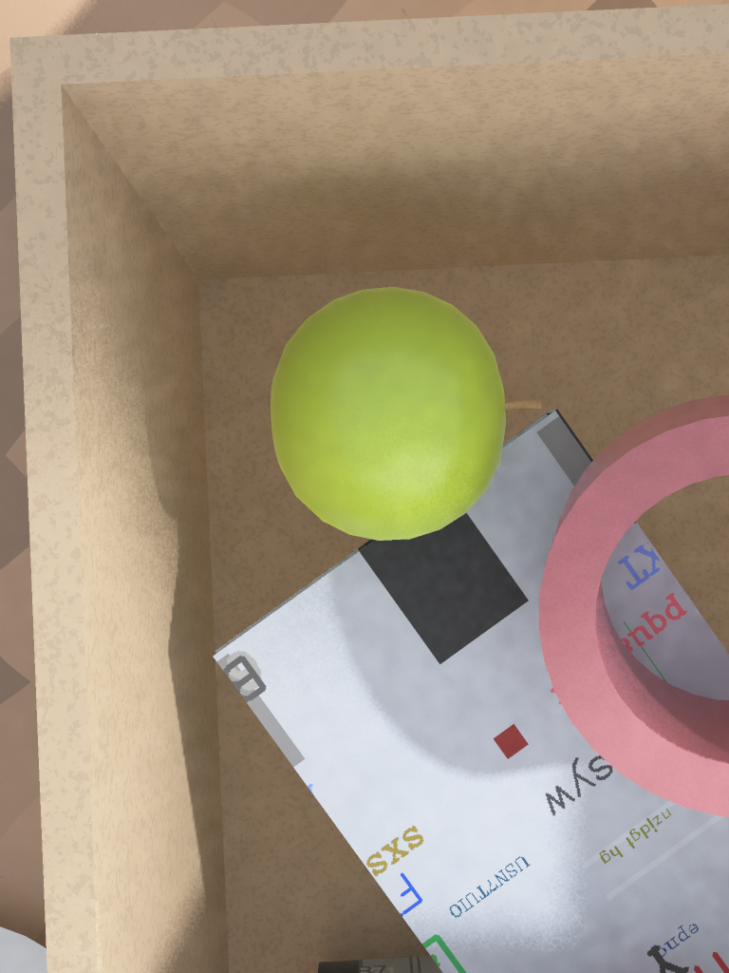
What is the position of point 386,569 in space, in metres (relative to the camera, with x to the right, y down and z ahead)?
(0.007, 0.025, 0.355)

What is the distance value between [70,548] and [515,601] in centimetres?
14.8

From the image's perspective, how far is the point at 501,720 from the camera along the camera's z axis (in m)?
0.358

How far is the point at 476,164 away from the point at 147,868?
0.214 meters

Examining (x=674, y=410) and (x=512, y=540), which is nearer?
(x=674, y=410)

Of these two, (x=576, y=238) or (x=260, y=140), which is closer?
(x=260, y=140)

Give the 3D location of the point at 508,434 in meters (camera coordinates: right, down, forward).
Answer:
(0.058, -0.021, 0.477)

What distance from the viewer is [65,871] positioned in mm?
258

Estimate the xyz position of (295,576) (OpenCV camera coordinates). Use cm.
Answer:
(-2.8, 3.6, 47.6)

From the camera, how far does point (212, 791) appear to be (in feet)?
1.471

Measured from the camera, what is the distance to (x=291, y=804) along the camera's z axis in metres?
0.474

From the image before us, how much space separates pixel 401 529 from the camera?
322 mm

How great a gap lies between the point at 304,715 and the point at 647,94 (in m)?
0.197

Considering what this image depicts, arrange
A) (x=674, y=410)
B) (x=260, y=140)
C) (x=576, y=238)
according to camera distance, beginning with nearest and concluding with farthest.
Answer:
(x=260, y=140) → (x=674, y=410) → (x=576, y=238)

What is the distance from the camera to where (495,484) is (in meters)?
0.356

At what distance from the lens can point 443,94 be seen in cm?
28.0

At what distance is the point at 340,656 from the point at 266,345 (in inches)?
6.55

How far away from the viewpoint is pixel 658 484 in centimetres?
29.7

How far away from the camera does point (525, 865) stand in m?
0.360

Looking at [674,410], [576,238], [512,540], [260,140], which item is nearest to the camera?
[260,140]

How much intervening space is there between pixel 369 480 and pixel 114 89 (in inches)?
4.41

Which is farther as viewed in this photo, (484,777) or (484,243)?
(484,243)

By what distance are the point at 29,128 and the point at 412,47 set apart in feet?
0.282
